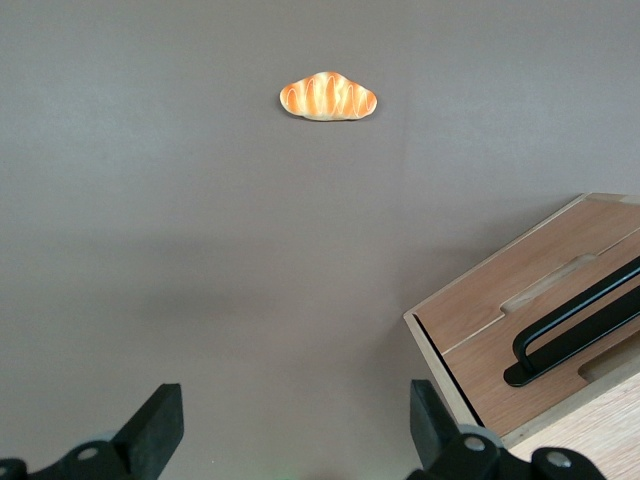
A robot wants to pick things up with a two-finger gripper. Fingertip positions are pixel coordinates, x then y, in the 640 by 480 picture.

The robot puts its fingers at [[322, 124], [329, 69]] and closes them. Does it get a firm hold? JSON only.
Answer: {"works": true}

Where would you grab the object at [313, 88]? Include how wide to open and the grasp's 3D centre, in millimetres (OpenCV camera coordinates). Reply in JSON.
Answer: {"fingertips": [[328, 67], [328, 126]], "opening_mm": 81, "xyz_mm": [8, -214, 558]}

